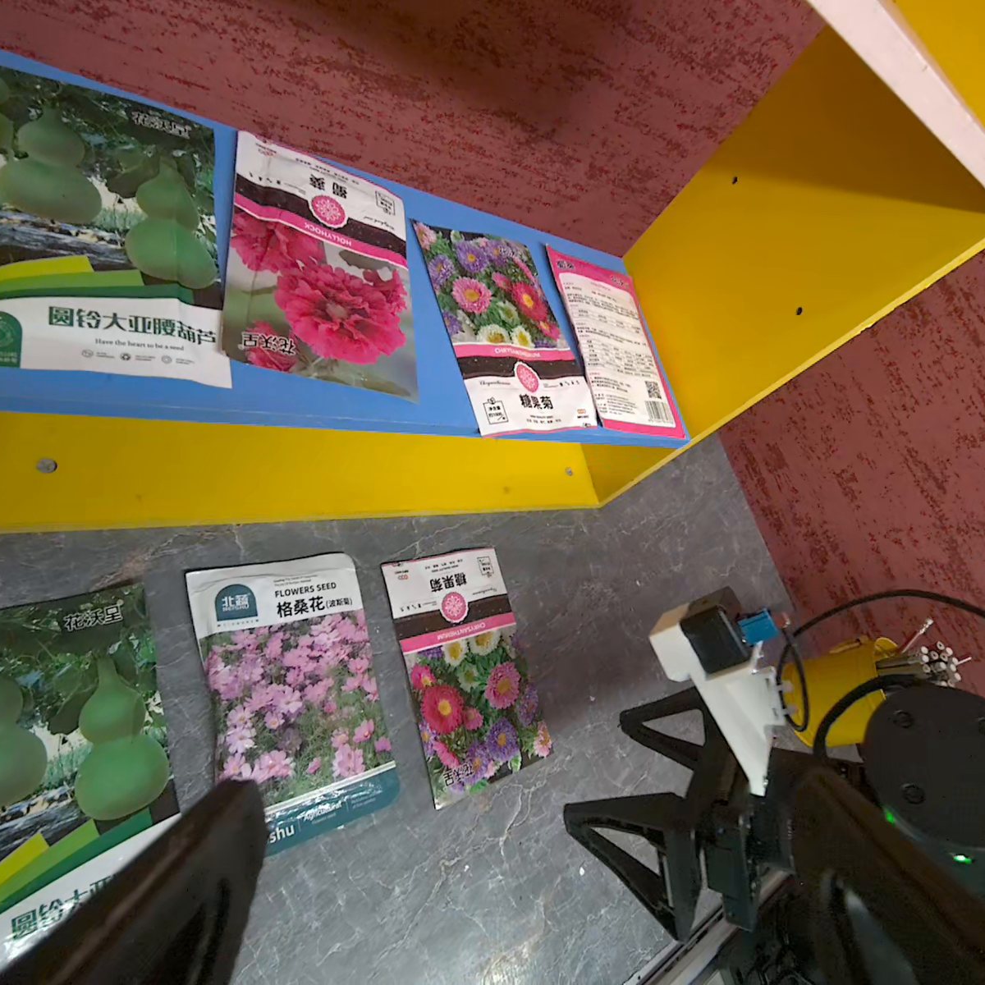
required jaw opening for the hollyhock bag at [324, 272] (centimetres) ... 11.1
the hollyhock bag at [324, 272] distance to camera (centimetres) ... 34.6
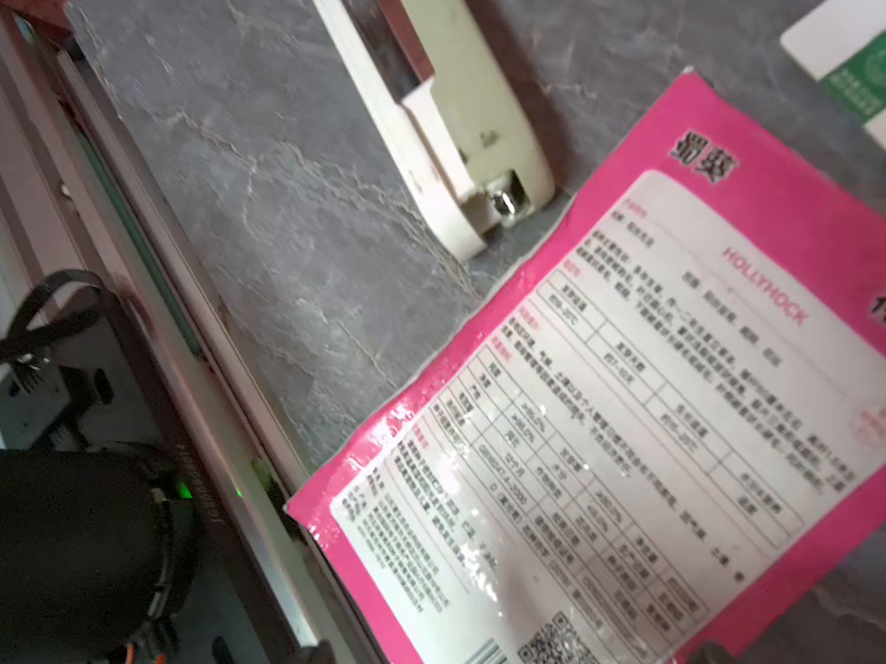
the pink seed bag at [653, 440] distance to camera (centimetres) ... 13.9
